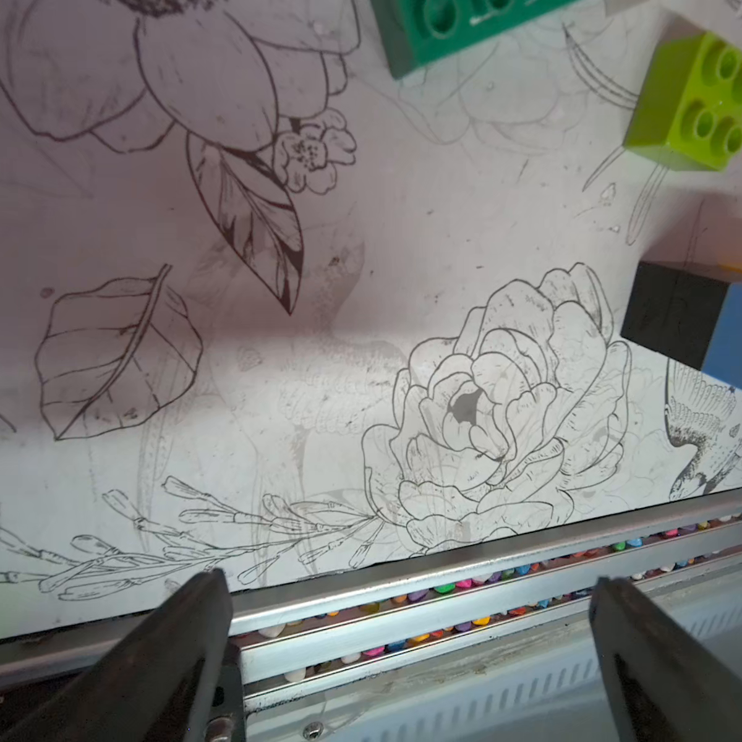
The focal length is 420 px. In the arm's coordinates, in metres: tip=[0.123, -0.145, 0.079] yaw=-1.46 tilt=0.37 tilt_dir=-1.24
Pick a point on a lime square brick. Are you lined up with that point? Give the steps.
Lime square brick: at (703, 88)
Going straight down, the gripper lands at: (346, 434)
Offset right in the picture ≈ 0.121 m
Offset up in the picture ≈ 0.109 m
Picture right, in the arm's axes = (cos(yaw), sin(yaw)) = (cos(-1.46), sin(-1.46)) = (0.111, -0.994)
Picture up, in the arm's axes = (-sin(yaw), cos(yaw)) = (0.994, 0.111)
Move = offset right * picture right + offset up * picture up = 0.121 * (0.111, -0.994) + 0.109 * (0.994, 0.111) = (0.122, -0.108) m
Target = tip + move = (0.123, -0.145) + (0.122, -0.108) = (0.245, -0.253) m
Length of the move = sqrt(0.122^2 + (-0.108)^2) = 0.163 m
Lined up (within 0.02 m)? 0.163 >= 0.02, so no
